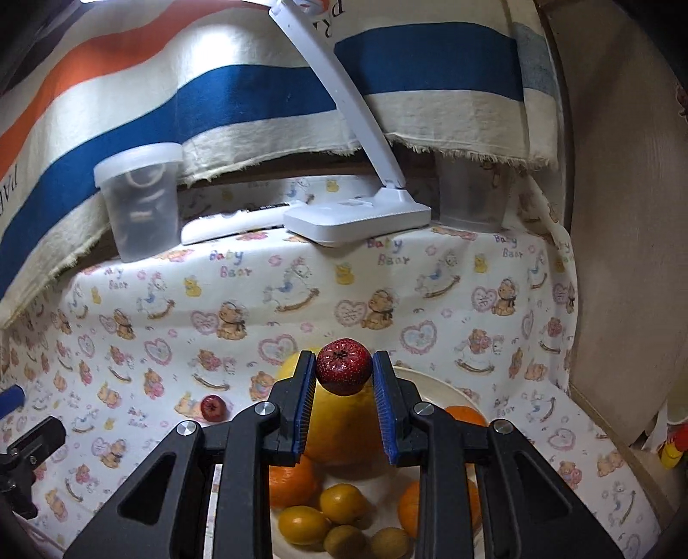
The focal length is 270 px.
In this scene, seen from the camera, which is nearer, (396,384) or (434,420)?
(434,420)

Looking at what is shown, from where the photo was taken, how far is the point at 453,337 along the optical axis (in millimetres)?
235

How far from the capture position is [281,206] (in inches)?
10.18

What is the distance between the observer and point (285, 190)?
0.29 metres

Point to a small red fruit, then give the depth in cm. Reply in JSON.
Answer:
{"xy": [344, 367], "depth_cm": 11.3}

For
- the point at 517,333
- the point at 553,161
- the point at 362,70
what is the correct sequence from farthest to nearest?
the point at 517,333 → the point at 362,70 → the point at 553,161

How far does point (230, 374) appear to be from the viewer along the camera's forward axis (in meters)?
0.23

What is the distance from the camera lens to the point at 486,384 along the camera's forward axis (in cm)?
22.1

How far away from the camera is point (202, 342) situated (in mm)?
219

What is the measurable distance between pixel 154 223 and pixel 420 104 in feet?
0.85

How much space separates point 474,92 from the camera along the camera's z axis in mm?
135

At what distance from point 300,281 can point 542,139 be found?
224 millimetres

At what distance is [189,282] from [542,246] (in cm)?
36.4

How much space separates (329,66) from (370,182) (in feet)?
0.53

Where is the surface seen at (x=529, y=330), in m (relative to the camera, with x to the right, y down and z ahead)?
(0.205, 0.045, 0.238)

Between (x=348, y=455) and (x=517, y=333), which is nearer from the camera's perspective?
(x=348, y=455)

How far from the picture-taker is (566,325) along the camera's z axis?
8.56 inches

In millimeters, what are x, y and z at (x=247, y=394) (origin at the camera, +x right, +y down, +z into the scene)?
(-94, 101, 231)
